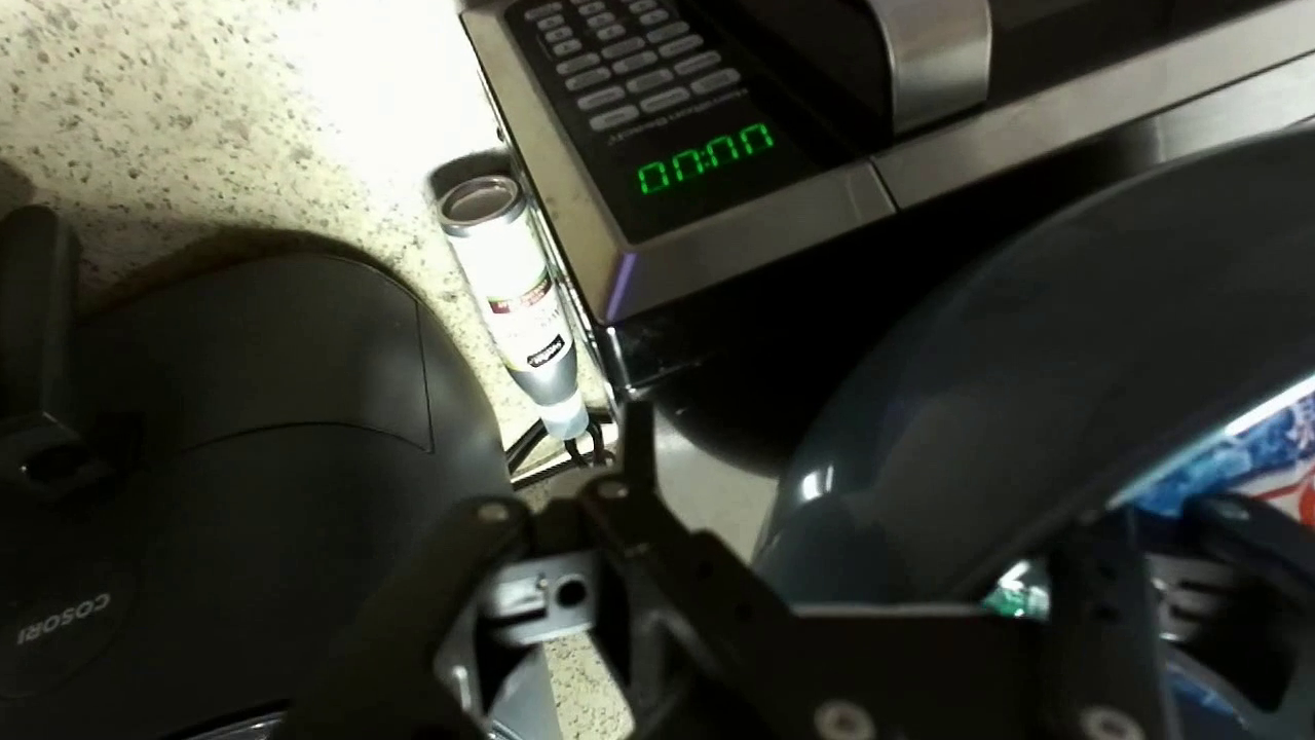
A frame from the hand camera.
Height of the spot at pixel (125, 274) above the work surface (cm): 0.0
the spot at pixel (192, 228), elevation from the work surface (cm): 0.0
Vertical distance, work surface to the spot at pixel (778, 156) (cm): 24.8
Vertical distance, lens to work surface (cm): 43.4
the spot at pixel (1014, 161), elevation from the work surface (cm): 28.2
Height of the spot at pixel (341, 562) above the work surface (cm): 22.6
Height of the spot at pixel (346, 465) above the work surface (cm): 17.4
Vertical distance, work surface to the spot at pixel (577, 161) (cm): 21.1
